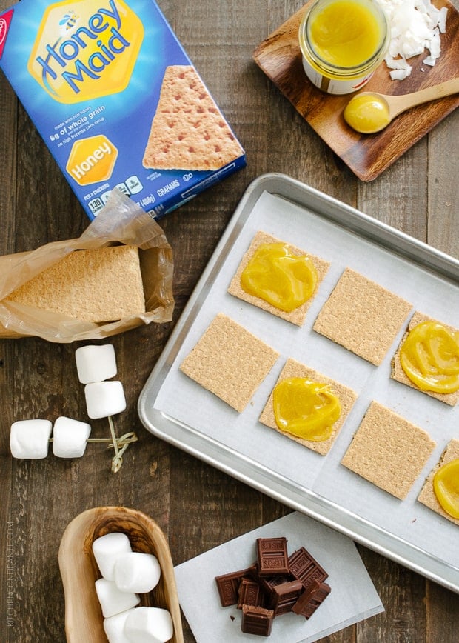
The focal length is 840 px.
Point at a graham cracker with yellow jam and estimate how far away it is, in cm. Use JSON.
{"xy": [260, 302], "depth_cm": 67.7}
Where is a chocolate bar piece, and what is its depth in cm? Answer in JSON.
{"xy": [306, 568], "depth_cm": 66.9}
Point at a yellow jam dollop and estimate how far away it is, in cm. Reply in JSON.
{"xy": [279, 276], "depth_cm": 67.2}
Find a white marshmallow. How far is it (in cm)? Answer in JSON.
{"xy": [109, 551], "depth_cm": 64.9}
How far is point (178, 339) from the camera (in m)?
0.673
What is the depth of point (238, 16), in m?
0.679
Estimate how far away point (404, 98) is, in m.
0.661
